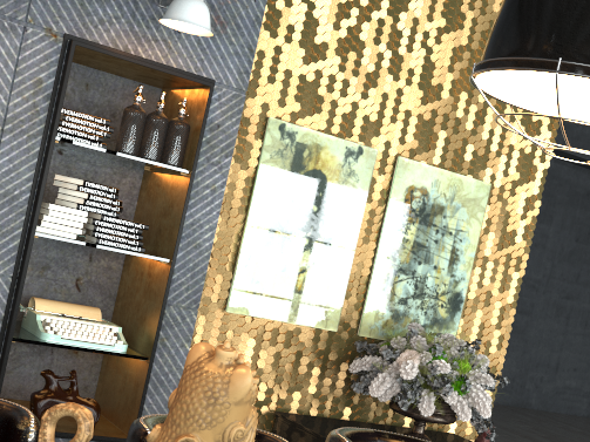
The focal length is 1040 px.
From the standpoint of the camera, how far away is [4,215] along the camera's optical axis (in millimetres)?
4815

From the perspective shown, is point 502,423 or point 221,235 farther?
point 502,423

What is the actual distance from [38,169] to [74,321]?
31.2 inches

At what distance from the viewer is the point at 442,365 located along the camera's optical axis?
5499mm

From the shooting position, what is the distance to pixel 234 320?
569 cm

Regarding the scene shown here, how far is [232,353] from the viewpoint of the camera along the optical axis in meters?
2.07

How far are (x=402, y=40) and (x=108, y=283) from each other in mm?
2154

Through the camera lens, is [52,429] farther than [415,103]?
No

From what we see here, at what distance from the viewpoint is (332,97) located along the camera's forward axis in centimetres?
585

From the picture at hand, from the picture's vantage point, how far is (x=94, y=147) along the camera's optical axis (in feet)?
16.2

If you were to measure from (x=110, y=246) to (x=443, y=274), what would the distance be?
217 cm

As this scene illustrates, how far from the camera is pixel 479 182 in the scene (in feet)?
20.8

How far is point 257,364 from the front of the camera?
18.9 ft

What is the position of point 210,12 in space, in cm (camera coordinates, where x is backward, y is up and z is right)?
(-520, 101, -40)

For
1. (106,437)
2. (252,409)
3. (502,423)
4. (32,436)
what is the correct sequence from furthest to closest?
(502,423) → (106,437) → (32,436) → (252,409)

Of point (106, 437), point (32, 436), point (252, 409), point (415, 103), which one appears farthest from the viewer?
point (415, 103)

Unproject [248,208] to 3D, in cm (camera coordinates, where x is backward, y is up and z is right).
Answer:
(-567, 7, -25)

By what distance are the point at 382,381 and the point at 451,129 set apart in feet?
5.37

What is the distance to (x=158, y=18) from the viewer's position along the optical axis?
200 inches

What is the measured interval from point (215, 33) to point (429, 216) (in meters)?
1.78

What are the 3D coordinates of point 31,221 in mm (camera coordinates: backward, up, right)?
(-4851, -5, -1193)

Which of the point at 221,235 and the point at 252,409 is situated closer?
the point at 252,409

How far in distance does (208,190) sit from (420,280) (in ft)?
5.24
